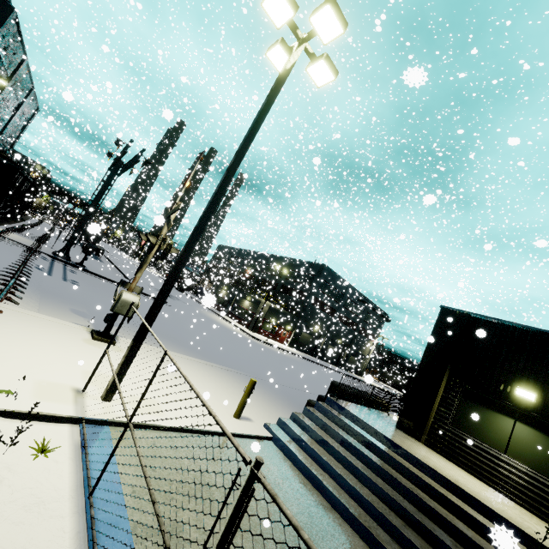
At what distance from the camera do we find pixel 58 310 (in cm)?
1053

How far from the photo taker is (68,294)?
1327 cm

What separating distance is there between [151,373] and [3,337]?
3485mm

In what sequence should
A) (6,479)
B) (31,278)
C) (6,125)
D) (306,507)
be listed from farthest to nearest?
(6,125) → (31,278) → (306,507) → (6,479)

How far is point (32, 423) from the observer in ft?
14.5

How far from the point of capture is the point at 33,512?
3156mm

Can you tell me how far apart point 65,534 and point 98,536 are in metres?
0.34

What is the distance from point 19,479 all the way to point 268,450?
5.28 metres

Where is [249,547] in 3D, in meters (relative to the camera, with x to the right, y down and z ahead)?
(-0.37, 4.04, 4.05)

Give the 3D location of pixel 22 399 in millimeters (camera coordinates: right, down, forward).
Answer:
(-4220, 2092, 4602)

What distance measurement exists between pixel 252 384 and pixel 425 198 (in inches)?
258

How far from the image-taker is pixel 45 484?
11.6 ft

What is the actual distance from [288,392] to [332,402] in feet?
15.6

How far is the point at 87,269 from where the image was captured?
862 inches

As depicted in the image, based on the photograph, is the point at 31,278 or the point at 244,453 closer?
the point at 244,453

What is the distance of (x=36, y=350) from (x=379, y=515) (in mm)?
8466

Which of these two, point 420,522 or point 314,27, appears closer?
point 420,522

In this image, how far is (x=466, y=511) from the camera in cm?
607

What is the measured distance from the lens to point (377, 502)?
6.23 m

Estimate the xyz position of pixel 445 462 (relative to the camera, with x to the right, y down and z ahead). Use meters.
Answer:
(5.33, 5.86, 8.55)

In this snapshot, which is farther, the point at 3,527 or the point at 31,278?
the point at 31,278

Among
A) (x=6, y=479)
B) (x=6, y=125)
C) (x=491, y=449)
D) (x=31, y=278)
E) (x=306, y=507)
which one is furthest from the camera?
(x=6, y=125)

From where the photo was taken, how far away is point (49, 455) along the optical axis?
3.97 metres
